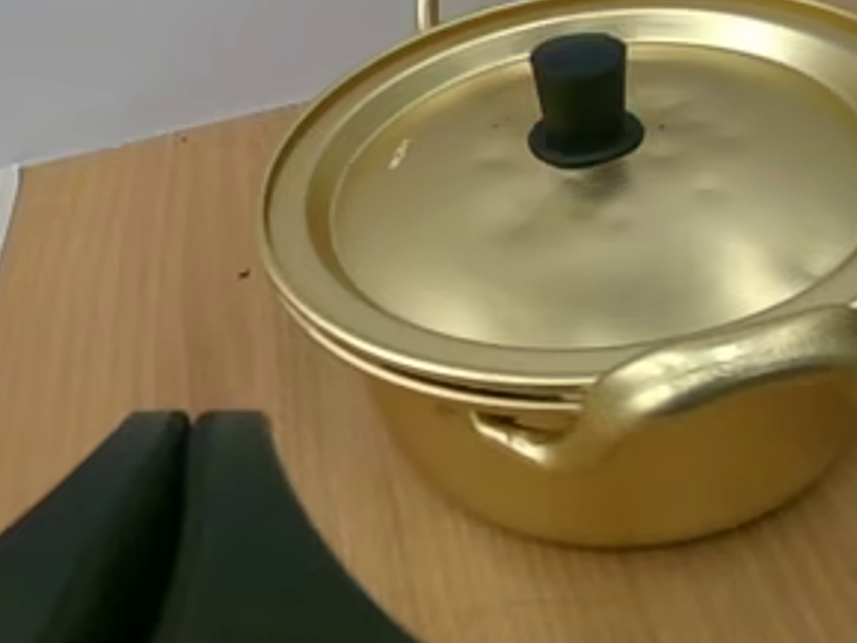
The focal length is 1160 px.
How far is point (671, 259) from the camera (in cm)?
24.3
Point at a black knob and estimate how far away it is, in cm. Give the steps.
Location: (588, 128)
Endpoints: (585, 34), (585, 167)
Size in the image = 167 - 34 = 133 px
Actual size ≈ 3.1 cm
Distance from the camera = focal length * actual size / size in the image = 1160 * 3.1 / 133 = 27.0 cm
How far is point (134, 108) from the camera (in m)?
0.500
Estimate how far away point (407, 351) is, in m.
0.240
